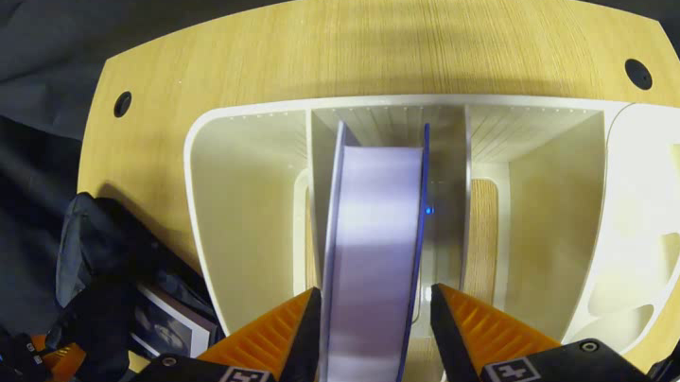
Q1. Estimate depth: the spot at pixel (506, 235).
(A) 29cm
(B) 41cm
(C) 20cm
A1. (A)

Q2. How far from the camera would you say the bookshelf at (250, 199) is?
(A) 44cm
(B) 15cm
(C) 9cm
(D) 26cm
A2. (D)

Q3. Kindly provide the distance between the bookshelf at (250, 199) and the spot at pixel (618, 88).
(A) 119cm
(B) 47cm
(C) 74cm
A3. (B)

